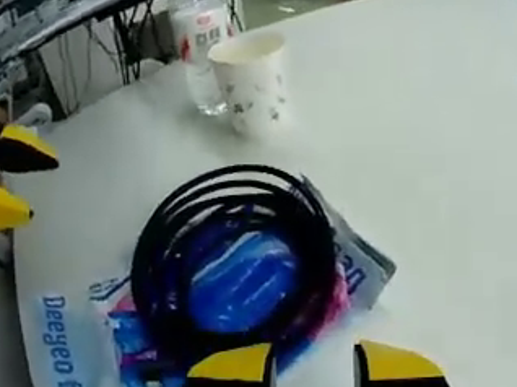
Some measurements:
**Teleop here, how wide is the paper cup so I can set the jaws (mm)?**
roughly 52 mm

